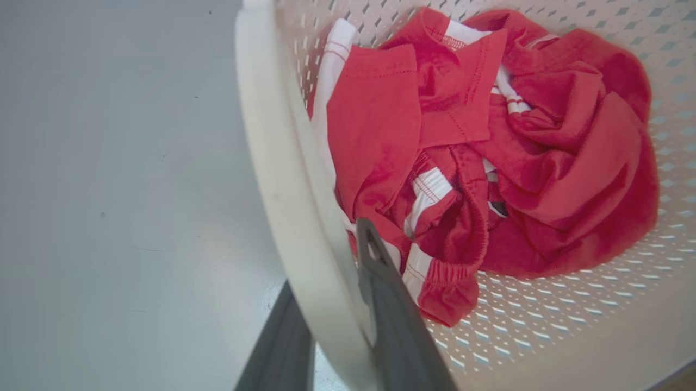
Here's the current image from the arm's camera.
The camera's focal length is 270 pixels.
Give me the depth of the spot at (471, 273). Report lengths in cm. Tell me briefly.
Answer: The range from the camera to the spot at (471, 273) is 17.6 centimetres.
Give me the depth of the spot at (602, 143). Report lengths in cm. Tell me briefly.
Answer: The range from the camera to the spot at (602, 143) is 18.3 centimetres.
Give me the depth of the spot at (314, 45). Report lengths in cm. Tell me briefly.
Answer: The range from the camera to the spot at (314, 45) is 14.6 centimetres.
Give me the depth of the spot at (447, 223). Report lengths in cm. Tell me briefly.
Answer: The range from the camera to the spot at (447, 223) is 20.2 centimetres.
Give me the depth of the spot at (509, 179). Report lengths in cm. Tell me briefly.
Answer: The range from the camera to the spot at (509, 179) is 20.8 centimetres.
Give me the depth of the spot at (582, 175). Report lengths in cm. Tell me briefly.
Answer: The range from the camera to the spot at (582, 175) is 18.2 centimetres.
